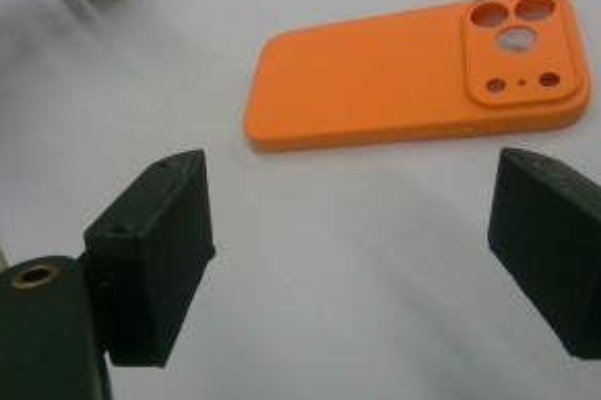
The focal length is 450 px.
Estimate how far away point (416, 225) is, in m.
0.178
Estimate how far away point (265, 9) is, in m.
0.285
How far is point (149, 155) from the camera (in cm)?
24.8
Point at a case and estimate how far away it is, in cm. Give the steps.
Location: (399, 71)
Edges: (253, 83), (584, 56)
Size in the image = √((584 − 253)² + (83 − 56)²) = 332 px
Real size ≈ 15.2 cm
Depth = focal length × real size / size in the image = 450 × 15.2 / 332 = 20.6 cm
